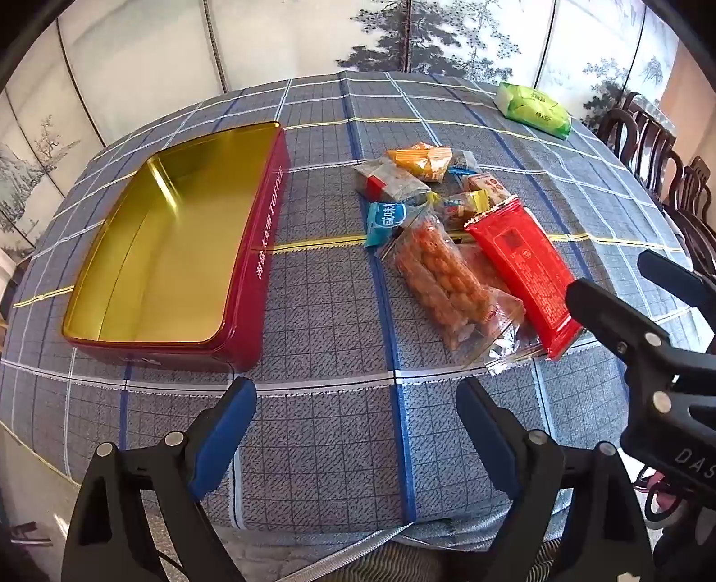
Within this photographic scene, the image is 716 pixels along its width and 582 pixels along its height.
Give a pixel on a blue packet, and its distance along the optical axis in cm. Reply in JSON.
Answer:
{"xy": [385, 219], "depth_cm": 19.5}

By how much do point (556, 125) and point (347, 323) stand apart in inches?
19.73

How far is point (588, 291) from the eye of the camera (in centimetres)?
8.1

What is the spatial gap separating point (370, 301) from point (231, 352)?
95 mm

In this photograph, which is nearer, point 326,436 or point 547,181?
point 326,436

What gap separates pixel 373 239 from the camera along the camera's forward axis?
201 mm

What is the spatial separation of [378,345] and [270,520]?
0.13 m

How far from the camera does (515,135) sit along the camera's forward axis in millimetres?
329

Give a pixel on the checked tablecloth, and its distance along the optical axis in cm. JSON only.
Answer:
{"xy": [323, 313], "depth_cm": 18.3}

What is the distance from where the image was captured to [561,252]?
0.700ft

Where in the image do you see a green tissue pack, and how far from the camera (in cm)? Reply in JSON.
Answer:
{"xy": [534, 108], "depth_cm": 32.4}

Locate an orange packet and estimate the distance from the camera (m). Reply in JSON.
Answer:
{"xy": [421, 161], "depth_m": 0.225}

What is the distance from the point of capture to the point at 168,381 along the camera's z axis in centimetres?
15.7

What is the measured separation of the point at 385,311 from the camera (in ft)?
0.60

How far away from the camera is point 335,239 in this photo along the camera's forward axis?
0.707ft

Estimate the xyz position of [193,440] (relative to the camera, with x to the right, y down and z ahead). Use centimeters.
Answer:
(-4.9, 4.3, 6.2)

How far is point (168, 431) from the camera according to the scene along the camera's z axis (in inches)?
5.46

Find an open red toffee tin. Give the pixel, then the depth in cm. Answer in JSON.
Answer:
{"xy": [264, 250], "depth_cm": 18.8}

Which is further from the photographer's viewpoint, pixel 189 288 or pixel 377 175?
pixel 377 175

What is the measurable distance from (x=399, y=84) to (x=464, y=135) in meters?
0.22

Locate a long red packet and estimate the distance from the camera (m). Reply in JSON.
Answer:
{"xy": [525, 268], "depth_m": 0.162}

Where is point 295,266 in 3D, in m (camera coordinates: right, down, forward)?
(-0.047, -0.019, 0.203)

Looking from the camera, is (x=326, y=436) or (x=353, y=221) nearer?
(x=326, y=436)
